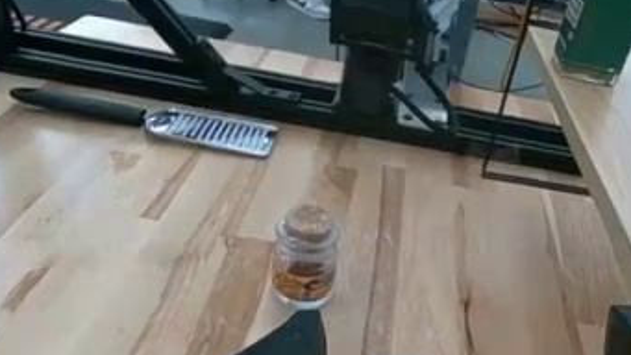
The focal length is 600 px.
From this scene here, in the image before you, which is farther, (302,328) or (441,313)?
(441,313)

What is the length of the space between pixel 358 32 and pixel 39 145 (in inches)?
11.15

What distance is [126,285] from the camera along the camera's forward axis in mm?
404

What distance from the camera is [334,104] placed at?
619 millimetres

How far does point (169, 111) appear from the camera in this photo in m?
0.606

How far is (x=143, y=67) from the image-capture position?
2.168 ft

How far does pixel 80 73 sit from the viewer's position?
638 mm

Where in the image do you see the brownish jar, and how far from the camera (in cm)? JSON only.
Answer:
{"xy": [306, 256], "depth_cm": 38.0}

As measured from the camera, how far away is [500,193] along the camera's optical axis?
0.548 metres

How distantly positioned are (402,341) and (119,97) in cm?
39.3

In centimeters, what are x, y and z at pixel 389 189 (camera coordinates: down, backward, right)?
(1.1, -53.2, 6.7)

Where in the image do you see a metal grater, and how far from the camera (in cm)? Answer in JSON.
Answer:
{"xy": [213, 132], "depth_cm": 58.2}

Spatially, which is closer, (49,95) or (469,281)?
(469,281)

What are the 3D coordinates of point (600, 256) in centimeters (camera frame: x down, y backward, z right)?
(6.5, -47.4, 24.0)

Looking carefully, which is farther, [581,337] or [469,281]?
[469,281]

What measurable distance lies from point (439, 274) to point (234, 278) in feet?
0.483

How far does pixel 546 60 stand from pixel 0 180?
413mm

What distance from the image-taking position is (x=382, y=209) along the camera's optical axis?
1.657 ft

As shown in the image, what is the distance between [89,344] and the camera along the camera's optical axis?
0.360 meters
